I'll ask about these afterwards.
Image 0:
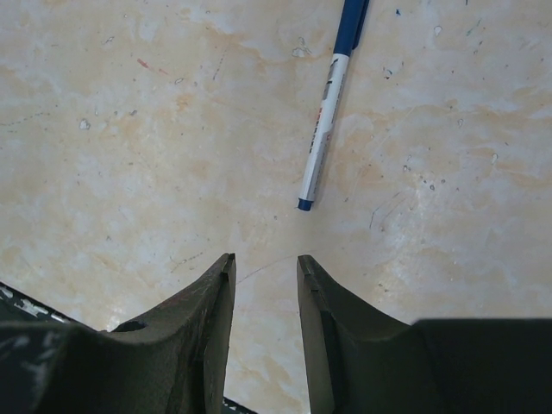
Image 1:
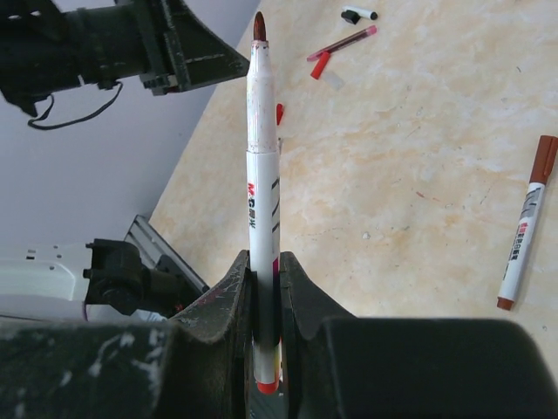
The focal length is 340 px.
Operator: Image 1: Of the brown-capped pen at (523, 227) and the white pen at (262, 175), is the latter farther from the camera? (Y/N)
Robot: N
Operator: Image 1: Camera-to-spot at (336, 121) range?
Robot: 17.6 inches
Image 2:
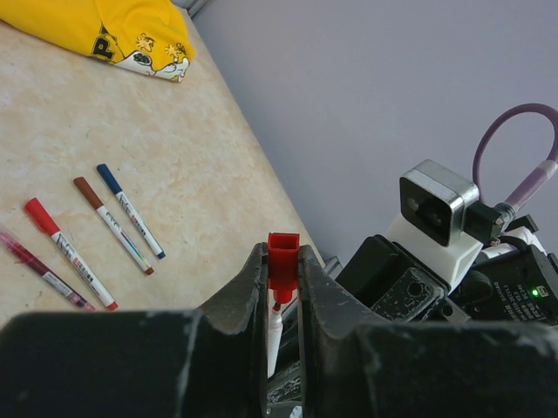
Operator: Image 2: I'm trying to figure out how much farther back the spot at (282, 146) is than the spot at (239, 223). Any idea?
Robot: 8.8 inches
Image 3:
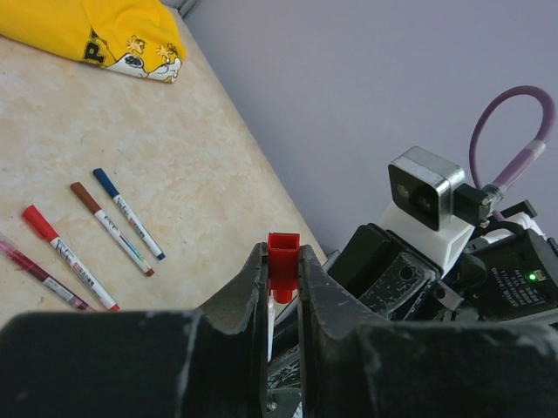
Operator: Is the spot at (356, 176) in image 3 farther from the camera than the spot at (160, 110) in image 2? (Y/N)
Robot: Y
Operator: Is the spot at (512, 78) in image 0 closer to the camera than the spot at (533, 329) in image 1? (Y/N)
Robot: Y
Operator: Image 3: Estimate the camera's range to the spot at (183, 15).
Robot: 34.2 inches
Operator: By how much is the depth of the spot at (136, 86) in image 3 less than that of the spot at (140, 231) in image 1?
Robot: 6.9 inches
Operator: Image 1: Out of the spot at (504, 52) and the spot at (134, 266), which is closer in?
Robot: the spot at (504, 52)
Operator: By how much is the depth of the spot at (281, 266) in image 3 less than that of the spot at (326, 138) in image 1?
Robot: 12.2 inches
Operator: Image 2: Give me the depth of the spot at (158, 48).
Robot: 22.3 inches
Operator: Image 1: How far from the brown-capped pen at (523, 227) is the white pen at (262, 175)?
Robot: 9.5 inches
